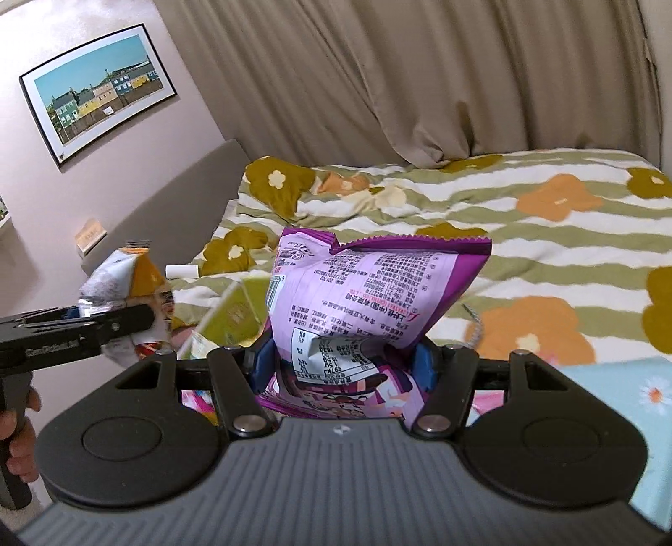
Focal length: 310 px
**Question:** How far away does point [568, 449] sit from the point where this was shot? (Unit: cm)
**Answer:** Somewhere near 3.9 centimetres.

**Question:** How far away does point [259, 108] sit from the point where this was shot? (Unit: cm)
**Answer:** Somewhere near 139.9 centimetres.

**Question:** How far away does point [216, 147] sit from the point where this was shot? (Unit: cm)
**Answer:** Somewhere near 146.5 centimetres.

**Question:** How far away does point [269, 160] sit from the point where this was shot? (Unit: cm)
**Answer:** Somewhere near 123.0 centimetres.

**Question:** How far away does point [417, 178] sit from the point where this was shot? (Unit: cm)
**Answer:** Somewhere near 108.7 centimetres.

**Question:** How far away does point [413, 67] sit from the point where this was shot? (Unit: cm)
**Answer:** Somewhere near 99.7 centimetres.

